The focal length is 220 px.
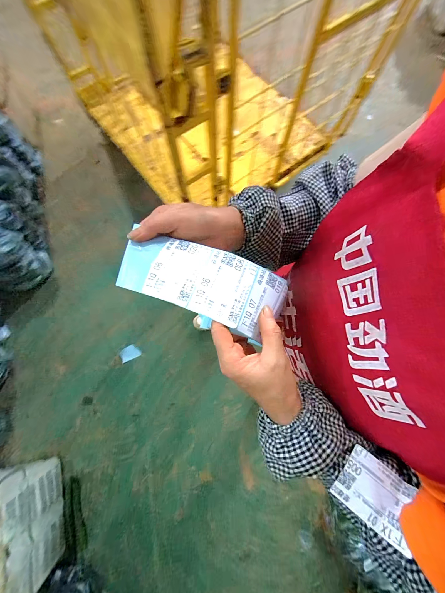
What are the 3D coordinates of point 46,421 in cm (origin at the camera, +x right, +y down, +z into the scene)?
(-87.0, 62.0, 107.6)

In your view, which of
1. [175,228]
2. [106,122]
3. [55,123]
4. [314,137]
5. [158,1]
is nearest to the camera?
[175,228]

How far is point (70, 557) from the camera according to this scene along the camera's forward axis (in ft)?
3.29

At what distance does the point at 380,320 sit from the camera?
0.18 metres

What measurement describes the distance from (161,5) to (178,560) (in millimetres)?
1803

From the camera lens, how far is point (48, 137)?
1444mm

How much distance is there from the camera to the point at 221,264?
22.1cm

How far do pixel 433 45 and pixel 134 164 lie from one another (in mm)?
1969

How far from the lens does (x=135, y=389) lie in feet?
3.67

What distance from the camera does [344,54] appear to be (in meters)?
0.67

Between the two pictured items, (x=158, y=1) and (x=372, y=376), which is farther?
(x=158, y=1)

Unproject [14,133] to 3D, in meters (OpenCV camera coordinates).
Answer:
(-1.157, -0.910, 1.214)

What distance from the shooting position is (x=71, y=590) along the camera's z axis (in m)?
0.90

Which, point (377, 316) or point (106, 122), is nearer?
point (377, 316)

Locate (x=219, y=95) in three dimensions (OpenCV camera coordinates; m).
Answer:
(-0.006, -0.493, 0.533)

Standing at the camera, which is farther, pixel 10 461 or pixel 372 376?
pixel 10 461

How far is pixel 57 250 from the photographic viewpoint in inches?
50.83

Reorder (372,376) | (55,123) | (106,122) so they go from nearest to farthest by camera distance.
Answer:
1. (372,376)
2. (106,122)
3. (55,123)

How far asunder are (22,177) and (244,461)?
6.308ft

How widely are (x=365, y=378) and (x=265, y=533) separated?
137.0 cm

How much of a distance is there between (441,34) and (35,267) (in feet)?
9.02

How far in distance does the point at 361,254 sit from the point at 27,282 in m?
1.53

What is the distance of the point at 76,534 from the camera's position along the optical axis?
1.08 m
